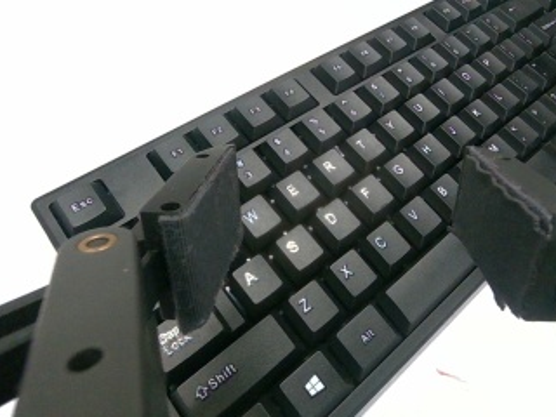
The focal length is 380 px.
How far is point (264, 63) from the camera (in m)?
0.204
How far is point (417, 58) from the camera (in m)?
0.191
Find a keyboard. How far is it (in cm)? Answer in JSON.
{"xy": [497, 75], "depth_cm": 19.6}
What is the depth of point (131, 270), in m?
0.065
